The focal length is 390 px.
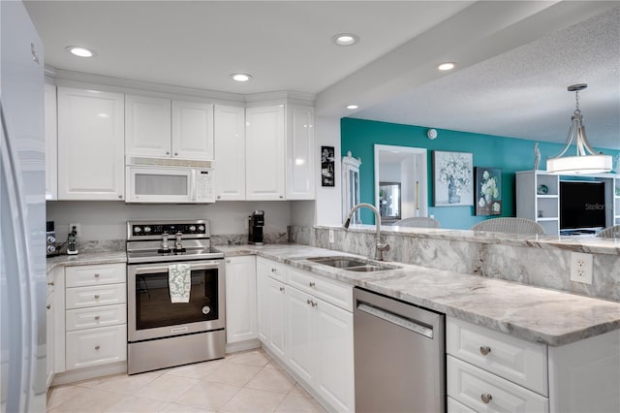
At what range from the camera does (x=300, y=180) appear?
363 cm

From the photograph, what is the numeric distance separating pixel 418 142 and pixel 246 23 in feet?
11.9

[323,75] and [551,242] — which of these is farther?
[323,75]

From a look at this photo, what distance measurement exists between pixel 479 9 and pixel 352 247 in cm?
180

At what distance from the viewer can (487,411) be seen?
1.28m

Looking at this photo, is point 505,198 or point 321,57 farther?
point 505,198

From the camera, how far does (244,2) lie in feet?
6.68

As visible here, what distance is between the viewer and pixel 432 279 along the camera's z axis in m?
1.94

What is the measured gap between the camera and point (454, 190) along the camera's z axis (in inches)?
221

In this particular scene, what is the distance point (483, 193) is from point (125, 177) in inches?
197

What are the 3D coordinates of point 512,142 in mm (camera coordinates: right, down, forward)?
(3352, -1048, 6383)

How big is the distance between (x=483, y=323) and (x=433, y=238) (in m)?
1.01

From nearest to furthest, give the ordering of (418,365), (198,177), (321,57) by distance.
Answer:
1. (418,365)
2. (321,57)
3. (198,177)

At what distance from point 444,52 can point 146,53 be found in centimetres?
197

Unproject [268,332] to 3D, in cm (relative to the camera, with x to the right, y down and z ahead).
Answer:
(-33, 102, 314)

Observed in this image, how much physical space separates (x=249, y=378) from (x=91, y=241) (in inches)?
72.2

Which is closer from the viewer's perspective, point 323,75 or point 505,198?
point 323,75

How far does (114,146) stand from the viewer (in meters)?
3.18

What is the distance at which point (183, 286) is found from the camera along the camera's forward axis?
3027 millimetres

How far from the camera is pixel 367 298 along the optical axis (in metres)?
1.87

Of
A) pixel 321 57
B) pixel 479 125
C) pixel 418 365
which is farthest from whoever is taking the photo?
pixel 479 125

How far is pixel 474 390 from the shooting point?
1.34m

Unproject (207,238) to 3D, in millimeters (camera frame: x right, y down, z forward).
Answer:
(-990, 305, 3742)
